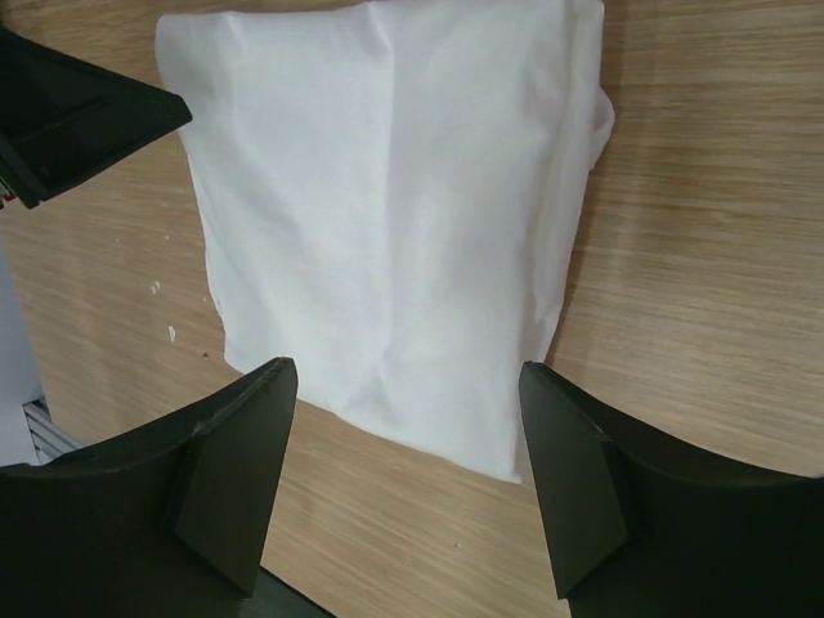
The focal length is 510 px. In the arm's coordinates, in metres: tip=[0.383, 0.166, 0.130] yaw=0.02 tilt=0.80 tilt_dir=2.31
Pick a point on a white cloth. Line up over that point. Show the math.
White cloth: pixel (393, 155)
Where the gripper would land: (507, 308)
Offset right in the picture ~ -0.068 m
Offset up in the picture ~ 0.059 m
Picture right, in the arm's axes = (cos(yaw), sin(yaw)) = (cos(0.02), sin(0.02)) = (1.000, 0.020)
Picture up, in the arm's axes = (-sin(yaw), cos(yaw)) = (-0.020, 1.000)
Move = offset right * picture right + offset up * picture up = -0.068 * (1.000, 0.020) + 0.059 * (-0.020, 1.000) = (-0.069, 0.058) m
Goal = tip + move = (0.383, 0.166) + (-0.069, 0.058) = (0.314, 0.224) m
Length of the move = sqrt((-0.069)**2 + 0.058**2) = 0.090 m
Lined up already (within 0.02 m)? 0.090 >= 0.02, so no
